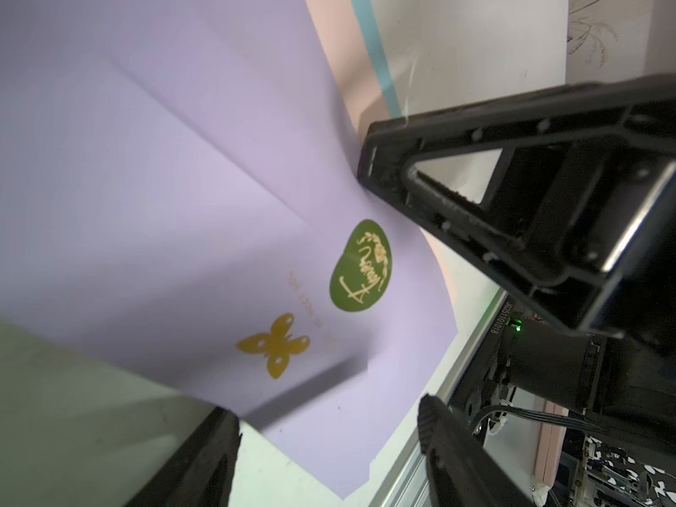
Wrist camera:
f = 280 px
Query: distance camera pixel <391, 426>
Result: 16.8 cm.
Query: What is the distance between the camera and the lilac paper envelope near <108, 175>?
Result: It's about 6.2 cm away.
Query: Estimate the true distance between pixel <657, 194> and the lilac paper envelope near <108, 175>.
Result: I get 12.5 cm.
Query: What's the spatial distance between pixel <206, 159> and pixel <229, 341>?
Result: Around 5.1 cm, point to point.
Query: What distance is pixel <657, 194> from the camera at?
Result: Pixel <657, 194> sits about 6.7 cm away.
